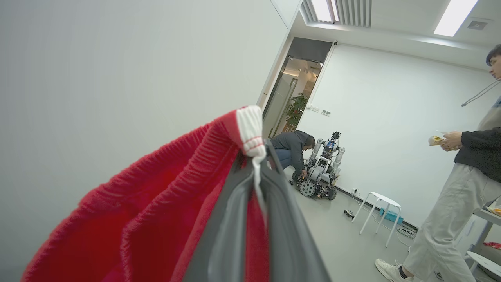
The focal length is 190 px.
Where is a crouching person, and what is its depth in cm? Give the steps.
Location: (292, 150)
Edge pixels: (286, 167), (295, 131)
Span in pixels = √((295 - 286)² + (167 - 131)²) = 37 px
Actual span ≈ 55.6 cm
Depth = focal length · actual span / span in pixels = 190 · 55.6 / 37 = 285.5 cm
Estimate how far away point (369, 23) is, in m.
3.35
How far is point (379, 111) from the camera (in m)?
3.58
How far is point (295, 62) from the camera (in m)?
4.73
